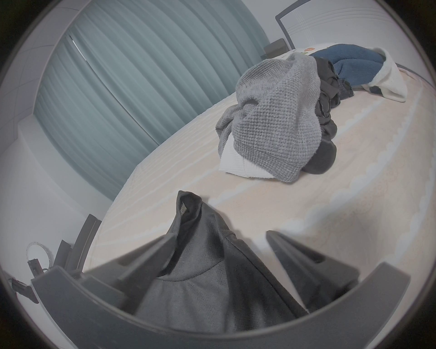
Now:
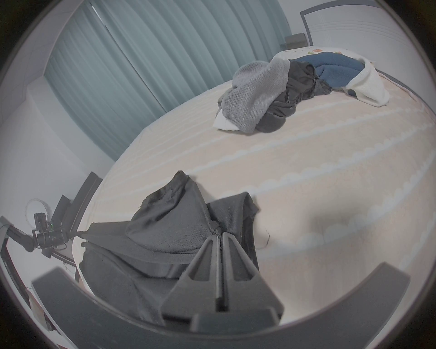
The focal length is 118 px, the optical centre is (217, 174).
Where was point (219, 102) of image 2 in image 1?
[218, 129]
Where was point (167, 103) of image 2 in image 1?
[158, 135]
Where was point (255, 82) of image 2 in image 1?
[294, 86]
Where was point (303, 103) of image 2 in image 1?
[335, 113]
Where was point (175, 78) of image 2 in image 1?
[162, 108]
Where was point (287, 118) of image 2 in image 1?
[334, 142]
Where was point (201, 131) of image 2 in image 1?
[202, 174]
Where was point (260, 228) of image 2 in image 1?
out of view
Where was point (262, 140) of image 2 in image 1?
[320, 194]
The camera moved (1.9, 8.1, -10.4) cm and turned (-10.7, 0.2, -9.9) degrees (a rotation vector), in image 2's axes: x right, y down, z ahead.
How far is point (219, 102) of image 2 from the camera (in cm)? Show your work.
Same point in image 1: (218, 129)
Lens distortion: too large to triangulate
Depth by eye ≈ 35.5 cm
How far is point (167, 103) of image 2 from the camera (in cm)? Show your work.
Same point in image 1: (158, 135)
Lens distortion: too large to triangulate
Depth by eye ≈ 125.3 cm
